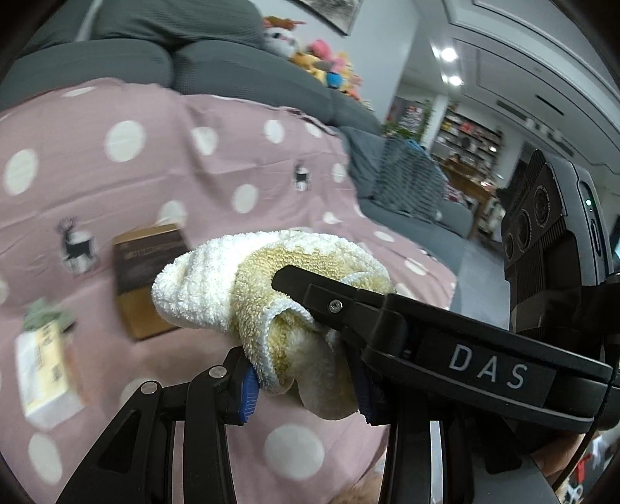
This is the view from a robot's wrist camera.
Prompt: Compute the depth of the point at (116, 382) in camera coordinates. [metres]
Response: About 0.200 metres.

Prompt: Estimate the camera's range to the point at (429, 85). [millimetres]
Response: 2925 millimetres from the camera.

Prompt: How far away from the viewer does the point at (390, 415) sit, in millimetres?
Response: Estimated at 58 millimetres.

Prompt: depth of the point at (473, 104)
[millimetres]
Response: About 2709 millimetres from the camera.

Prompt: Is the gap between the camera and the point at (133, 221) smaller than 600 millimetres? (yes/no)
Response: Yes

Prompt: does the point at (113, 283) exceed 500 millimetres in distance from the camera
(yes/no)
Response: No

